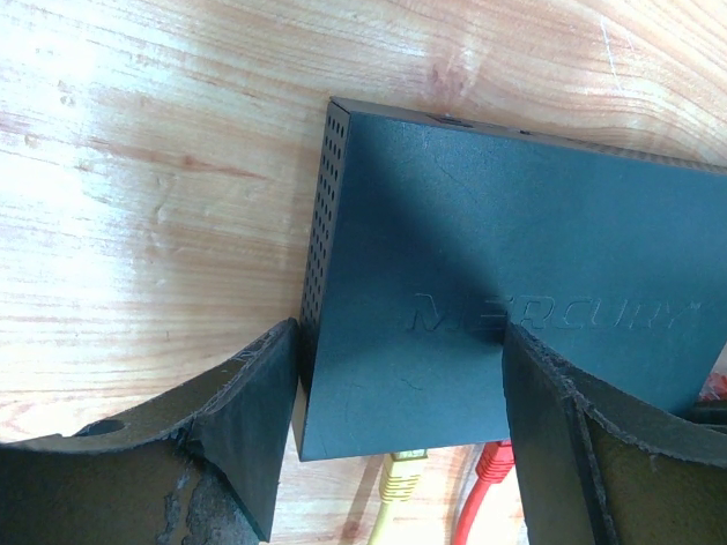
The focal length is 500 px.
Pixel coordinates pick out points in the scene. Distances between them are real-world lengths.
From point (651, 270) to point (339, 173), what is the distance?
0.103m

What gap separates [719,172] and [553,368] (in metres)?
0.090

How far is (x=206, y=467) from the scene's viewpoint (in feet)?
0.253

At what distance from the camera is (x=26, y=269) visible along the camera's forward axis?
129mm

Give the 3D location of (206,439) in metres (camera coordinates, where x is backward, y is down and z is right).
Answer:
(-0.077, 0.025, -0.023)

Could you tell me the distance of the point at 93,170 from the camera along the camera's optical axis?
0.123m

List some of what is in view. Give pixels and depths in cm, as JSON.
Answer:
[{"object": "yellow plug", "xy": [403, 473], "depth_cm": 17.0}, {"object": "Mercury switch", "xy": [554, 237], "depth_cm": 13.2}]

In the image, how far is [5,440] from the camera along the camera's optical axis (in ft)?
0.487

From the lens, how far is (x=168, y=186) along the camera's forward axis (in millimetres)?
128

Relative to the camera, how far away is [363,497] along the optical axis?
197 millimetres

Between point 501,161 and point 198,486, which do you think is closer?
point 198,486

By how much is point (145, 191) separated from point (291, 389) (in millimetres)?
62

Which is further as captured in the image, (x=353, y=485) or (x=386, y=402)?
(x=353, y=485)

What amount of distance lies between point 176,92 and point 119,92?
0.012 metres

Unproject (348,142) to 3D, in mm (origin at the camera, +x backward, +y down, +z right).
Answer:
(-108, -28, -3)

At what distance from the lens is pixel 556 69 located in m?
0.141

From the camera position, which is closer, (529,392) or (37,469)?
(37,469)

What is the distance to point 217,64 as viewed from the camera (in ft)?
0.391
